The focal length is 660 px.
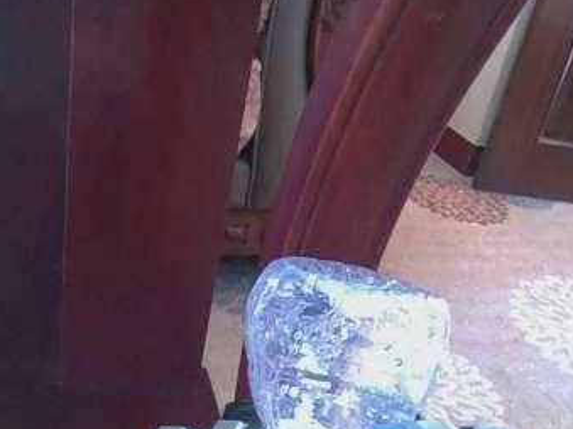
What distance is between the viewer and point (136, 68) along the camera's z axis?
66.9cm

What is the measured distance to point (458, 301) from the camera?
4.317 feet

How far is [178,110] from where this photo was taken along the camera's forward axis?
0.70 m

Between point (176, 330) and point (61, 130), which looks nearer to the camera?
point (61, 130)

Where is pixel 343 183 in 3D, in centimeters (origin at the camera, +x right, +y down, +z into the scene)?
(3.1, -1.7, 36.7)

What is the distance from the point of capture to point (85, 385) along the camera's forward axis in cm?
79.3

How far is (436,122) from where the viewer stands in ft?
1.17

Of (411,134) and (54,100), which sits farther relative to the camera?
(54,100)

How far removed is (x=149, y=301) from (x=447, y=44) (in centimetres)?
55.4

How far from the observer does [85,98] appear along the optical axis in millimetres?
667

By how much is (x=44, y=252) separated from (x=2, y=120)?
149 mm

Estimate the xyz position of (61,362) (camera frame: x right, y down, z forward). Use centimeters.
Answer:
(-26.8, 17.7, 77.5)

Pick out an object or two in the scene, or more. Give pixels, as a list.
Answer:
- clear bottle [343, 363]

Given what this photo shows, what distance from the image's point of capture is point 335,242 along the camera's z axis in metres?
0.39

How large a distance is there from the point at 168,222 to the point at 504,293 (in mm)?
881

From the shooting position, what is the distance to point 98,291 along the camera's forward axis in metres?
0.76

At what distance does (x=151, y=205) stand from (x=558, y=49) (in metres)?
1.41

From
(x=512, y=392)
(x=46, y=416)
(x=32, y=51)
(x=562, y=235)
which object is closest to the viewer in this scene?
(x=32, y=51)
